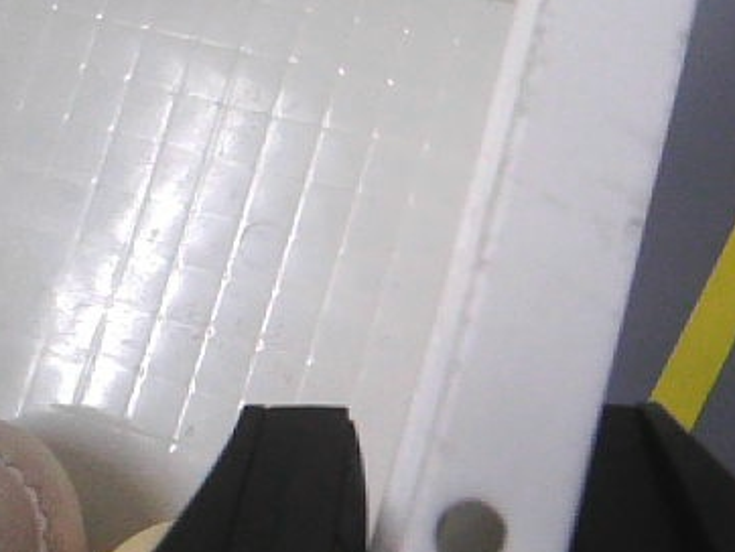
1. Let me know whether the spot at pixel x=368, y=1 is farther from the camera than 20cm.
Yes.
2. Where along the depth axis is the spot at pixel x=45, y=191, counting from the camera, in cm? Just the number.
35.4
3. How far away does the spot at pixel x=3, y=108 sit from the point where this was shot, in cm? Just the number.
36.3
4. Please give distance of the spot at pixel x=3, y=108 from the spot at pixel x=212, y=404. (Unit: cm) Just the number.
13.1
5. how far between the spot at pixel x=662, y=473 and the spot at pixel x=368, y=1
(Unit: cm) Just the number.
26.3
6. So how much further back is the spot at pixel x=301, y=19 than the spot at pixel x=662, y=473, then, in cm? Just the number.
24.2
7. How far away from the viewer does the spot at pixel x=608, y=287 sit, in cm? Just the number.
9.1
